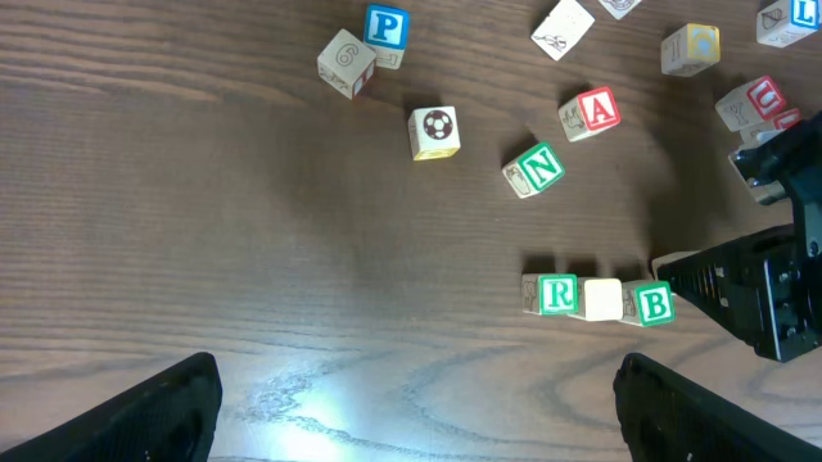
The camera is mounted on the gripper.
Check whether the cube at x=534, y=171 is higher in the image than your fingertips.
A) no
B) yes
B
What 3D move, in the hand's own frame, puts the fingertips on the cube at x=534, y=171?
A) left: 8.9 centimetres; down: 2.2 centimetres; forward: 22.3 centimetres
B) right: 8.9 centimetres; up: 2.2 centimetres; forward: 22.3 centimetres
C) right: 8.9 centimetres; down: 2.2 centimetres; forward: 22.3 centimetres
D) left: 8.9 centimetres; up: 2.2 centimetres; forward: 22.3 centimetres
C
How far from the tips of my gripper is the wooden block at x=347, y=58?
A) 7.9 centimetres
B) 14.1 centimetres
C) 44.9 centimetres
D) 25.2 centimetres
D
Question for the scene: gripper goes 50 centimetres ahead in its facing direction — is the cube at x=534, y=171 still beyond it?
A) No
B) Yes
A
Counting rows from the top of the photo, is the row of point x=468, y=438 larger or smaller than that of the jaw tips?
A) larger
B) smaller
A
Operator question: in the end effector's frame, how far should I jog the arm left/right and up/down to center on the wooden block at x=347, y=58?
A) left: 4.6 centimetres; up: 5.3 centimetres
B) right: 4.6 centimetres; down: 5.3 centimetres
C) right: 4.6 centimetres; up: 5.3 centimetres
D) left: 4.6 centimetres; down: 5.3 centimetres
A
